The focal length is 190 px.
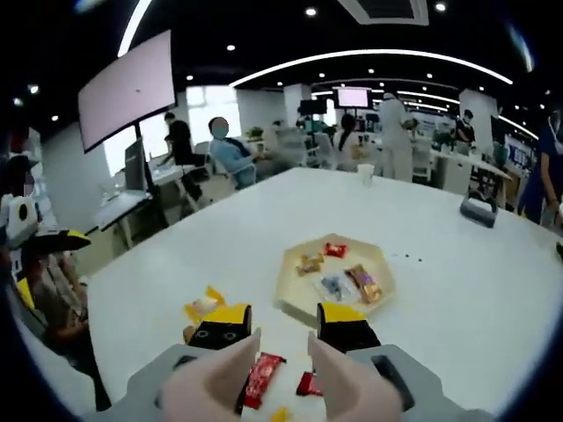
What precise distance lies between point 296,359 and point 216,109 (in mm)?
5148

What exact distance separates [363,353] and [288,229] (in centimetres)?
50.9

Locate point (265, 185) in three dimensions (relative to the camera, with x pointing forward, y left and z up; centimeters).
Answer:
(96.2, 10.2, 17.2)

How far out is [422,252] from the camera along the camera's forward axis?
18.26 inches

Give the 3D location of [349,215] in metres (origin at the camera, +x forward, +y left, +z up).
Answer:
(0.677, -0.245, 0.008)

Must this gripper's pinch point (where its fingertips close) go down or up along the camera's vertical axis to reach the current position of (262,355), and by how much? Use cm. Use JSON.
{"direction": "down", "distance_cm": 13.4}

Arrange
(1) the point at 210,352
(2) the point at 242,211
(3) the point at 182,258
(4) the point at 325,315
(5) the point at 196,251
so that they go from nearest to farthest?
(1) the point at 210,352 < (4) the point at 325,315 < (3) the point at 182,258 < (5) the point at 196,251 < (2) the point at 242,211

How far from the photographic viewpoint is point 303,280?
0.36 metres

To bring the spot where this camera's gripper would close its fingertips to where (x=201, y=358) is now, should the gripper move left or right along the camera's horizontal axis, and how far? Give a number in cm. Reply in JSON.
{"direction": "left", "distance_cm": 4.1}

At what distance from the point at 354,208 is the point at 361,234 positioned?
214mm

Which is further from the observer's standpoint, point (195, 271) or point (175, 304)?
point (195, 271)

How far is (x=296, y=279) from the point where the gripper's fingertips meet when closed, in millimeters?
248

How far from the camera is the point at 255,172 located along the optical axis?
1.87 meters

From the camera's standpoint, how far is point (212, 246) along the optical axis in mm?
453

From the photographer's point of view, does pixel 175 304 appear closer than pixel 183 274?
Yes

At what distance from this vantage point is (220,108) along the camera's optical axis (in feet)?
13.32

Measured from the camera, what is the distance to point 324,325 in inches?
3.06

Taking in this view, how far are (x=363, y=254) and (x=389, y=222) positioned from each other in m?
0.32

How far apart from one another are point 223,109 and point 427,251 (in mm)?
5157

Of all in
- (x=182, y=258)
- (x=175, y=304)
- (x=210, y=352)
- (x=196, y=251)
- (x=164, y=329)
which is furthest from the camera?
(x=196, y=251)

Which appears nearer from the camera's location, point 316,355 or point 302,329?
point 316,355

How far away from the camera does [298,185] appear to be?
1.00 m

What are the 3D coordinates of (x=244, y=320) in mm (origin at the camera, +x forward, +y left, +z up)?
(81, 20, -51)

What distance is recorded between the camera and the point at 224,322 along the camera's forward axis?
0.08 meters

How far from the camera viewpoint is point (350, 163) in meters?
2.14

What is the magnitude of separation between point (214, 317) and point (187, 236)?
0.47 m

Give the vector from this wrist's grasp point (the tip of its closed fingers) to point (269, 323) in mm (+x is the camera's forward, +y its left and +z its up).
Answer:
(138, 36, -116)
